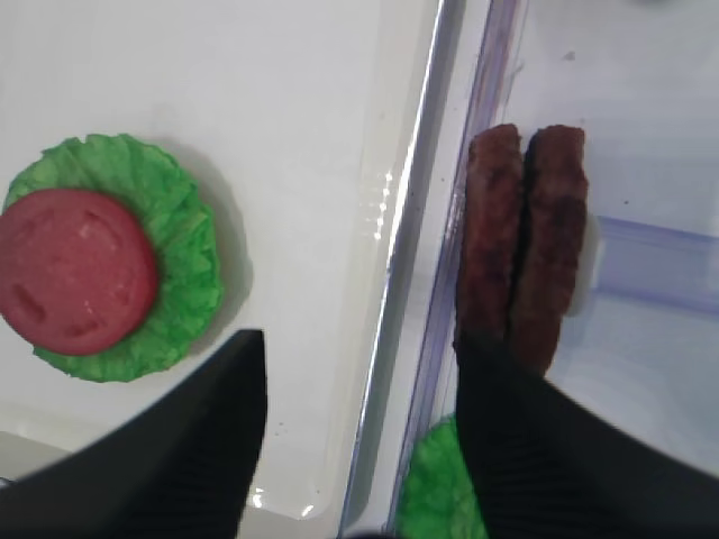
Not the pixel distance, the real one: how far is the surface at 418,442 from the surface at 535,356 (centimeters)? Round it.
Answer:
About 12 centimeters.
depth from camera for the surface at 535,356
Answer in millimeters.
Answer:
About 167 millimeters.
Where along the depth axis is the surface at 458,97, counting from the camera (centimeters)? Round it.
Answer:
About 25 centimeters.
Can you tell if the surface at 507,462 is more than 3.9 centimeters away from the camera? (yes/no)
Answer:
Yes.
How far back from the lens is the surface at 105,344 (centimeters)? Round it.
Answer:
About 26 centimeters.
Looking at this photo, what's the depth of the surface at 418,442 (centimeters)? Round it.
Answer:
About 26 centimeters.
